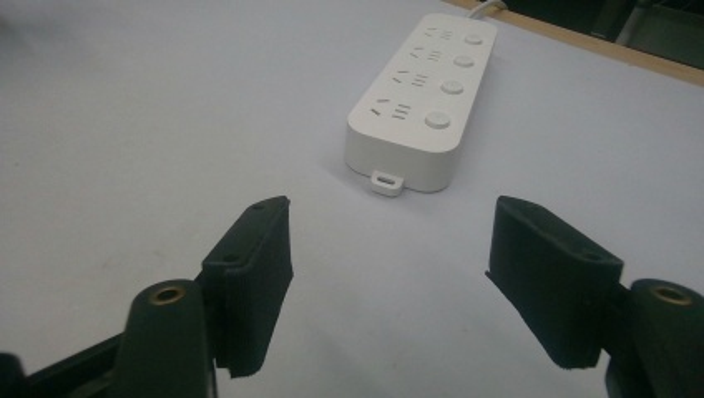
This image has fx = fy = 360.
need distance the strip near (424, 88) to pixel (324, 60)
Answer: 126 mm
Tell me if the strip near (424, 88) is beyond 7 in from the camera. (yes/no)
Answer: yes
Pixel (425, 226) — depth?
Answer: 198 mm
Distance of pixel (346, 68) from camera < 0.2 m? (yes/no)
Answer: no
